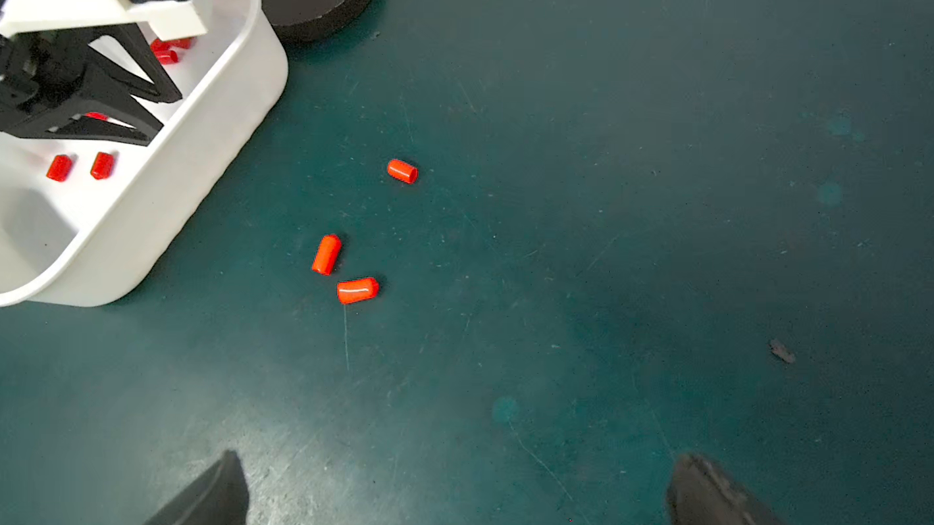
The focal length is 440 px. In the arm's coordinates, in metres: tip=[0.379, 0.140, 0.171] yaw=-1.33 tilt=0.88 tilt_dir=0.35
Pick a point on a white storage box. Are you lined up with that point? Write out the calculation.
White storage box: at (16, 237)
Going straight down, the gripper lands at: (486, 460)
Gap right in the image ≈ -0.340 m
Gap up in the image ≈ 0.133 m
Image right, in the arm's axes = (cos(yaw), sin(yaw)) = (cos(-1.33), sin(-1.33)) = (0.238, -0.971)
Image up, in the arm's axes = (-sin(yaw), cos(yaw)) = (0.971, 0.238)
Move = gap right × image right + gap up × image up = -0.340 × (0.238, -0.971) + 0.133 × (0.971, 0.238) = (0.048, 0.362) m
New position = tip + move = (0.379, 0.140) + (0.048, 0.362) = (0.427, 0.502) m
Distance to move = √(0.048² + 0.362²) = 0.365 m
Lined up (within 0.02 m)? 0.365 ≥ 0.02, so no
